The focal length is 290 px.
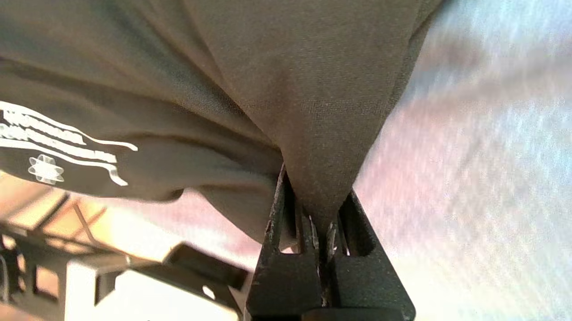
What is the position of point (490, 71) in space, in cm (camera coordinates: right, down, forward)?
(8.9, -4.0, 12.5)

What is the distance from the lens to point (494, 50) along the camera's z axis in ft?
0.391

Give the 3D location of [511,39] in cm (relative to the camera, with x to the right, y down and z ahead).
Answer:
(9.0, -5.0, 11.5)

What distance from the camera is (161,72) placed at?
0.450 feet

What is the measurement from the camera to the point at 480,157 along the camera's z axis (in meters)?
0.153

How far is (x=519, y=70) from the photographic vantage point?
122 mm

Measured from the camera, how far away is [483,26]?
0.374ft

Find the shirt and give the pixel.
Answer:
(322, 111)

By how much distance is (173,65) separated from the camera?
13.8cm

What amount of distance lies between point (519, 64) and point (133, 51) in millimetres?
170

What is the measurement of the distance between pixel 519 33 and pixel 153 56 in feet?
0.511

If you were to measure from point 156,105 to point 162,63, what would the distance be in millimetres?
28

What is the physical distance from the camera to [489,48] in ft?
0.390

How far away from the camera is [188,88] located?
0.139 meters

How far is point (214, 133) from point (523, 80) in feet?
0.479
